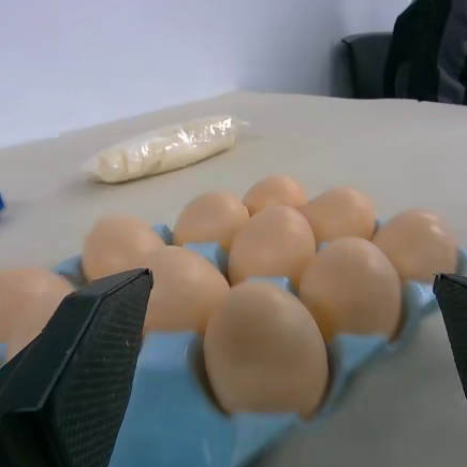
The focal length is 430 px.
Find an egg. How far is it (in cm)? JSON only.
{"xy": [265, 348], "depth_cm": 13.4}
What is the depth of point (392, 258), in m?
0.198
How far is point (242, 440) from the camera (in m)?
0.129
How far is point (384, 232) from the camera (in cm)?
21.0
